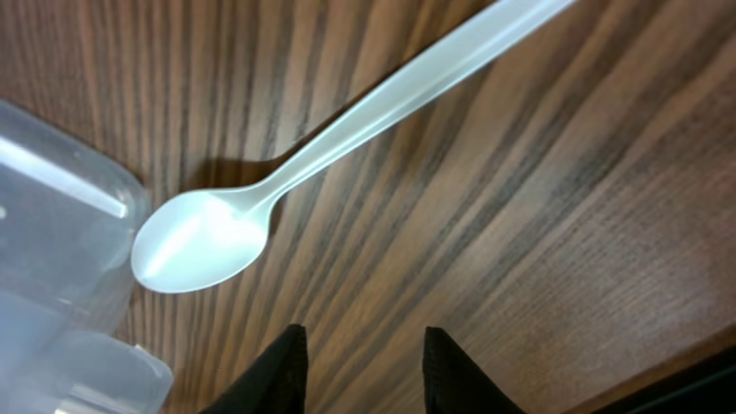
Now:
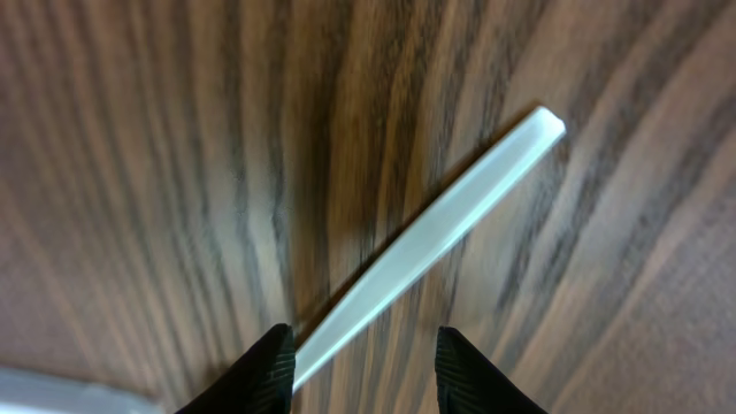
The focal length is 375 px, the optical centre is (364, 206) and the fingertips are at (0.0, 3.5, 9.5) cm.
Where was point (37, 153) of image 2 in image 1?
out of view
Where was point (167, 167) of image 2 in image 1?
out of view
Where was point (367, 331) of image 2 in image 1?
[346, 159]
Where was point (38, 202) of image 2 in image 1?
out of view
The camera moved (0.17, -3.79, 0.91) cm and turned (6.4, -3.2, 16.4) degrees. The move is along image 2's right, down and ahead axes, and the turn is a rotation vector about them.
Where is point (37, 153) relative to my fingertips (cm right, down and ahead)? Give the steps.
Match in image 1: out of view, so can't triangulate
Depth ≈ 7.6 cm
Right of the camera = (x − centre x) × depth / focal length = (37 − 364) × 7.6 / 375 = -6.6 cm
Down from the camera = (y − centre y) × depth / focal length = (153 − 206) × 7.6 / 375 = -1.1 cm
Offset = (right, down, depth) − fingertips = (-6.6, -1.1, 7.6) − (0.0, 3.5, 9.5) = (-6.6, -4.6, -1.9) cm
Would the fingertips close on that exact spot? no
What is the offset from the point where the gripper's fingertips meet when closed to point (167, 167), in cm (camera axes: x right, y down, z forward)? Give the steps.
Match in image 1: out of view, so can't triangulate
Depth ≈ 7.6 cm
Right of the camera = (x − centre x) × depth / focal length = (167 − 364) × 7.6 / 375 = -4.0 cm
Down from the camera = (y − centre y) × depth / focal length = (167 − 206) × 7.6 / 375 = -0.8 cm
Offset = (right, down, depth) − fingertips = (-4.0, -0.8, 7.6) − (0.0, 3.5, 9.5) = (-4.0, -4.3, -1.9) cm
Would the fingertips close on that exact spot? no
